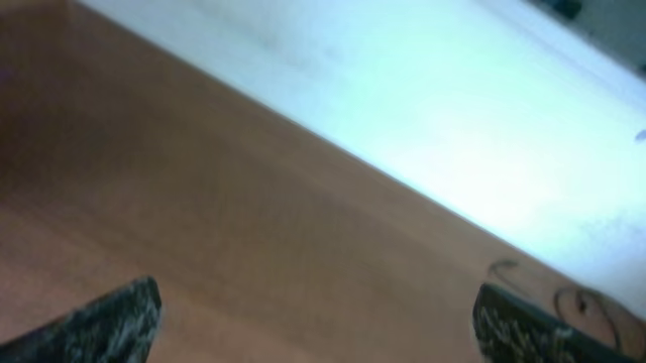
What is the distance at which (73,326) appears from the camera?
64mm

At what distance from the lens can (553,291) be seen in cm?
72.9

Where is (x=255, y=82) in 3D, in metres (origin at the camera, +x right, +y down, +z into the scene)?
(-0.139, -0.203, 0.662)

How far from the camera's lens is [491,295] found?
0.290 ft

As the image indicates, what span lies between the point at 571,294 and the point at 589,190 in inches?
10.74

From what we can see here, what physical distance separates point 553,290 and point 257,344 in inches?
27.11

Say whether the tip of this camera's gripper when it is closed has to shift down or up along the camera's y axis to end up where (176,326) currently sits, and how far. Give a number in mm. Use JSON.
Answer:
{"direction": "down", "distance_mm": 129}

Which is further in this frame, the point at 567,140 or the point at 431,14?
the point at 567,140

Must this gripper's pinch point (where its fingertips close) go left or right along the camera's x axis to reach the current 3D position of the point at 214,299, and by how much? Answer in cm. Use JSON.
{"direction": "left", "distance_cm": 13.5}

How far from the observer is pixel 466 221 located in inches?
29.52

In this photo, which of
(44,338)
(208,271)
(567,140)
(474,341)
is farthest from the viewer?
(567,140)

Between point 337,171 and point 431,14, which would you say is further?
point 337,171

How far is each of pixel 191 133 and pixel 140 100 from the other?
0.101m

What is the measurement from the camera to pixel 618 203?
2.116 ft

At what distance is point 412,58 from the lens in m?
0.562

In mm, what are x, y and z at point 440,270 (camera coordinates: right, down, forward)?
(217, 165, 611)

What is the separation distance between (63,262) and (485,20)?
0.649 meters

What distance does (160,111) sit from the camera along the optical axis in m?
0.554

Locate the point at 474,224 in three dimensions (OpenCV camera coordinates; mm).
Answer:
(350, 97, 759)

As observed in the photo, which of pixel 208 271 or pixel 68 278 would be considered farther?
pixel 208 271

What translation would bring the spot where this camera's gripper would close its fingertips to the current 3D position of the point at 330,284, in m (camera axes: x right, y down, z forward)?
(0.010, 0.119, 0.394)

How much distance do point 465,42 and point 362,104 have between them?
20.5 cm

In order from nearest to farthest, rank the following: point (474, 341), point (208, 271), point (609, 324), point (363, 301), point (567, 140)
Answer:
point (208, 271)
point (363, 301)
point (474, 341)
point (567, 140)
point (609, 324)

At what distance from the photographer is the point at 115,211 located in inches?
16.41

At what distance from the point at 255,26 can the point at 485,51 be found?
396mm

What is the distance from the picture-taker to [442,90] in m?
0.584

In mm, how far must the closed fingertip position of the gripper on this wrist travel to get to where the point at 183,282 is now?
360
